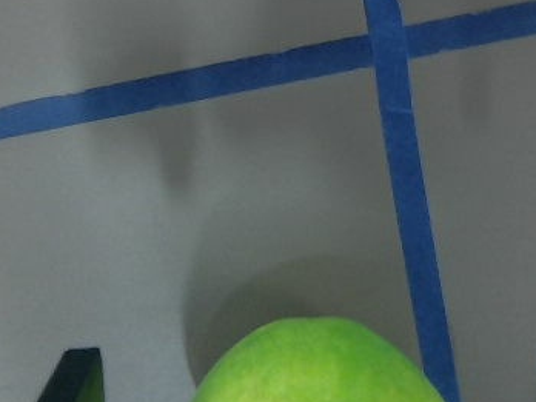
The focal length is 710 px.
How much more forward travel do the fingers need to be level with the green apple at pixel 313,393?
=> Estimated 1.7cm.
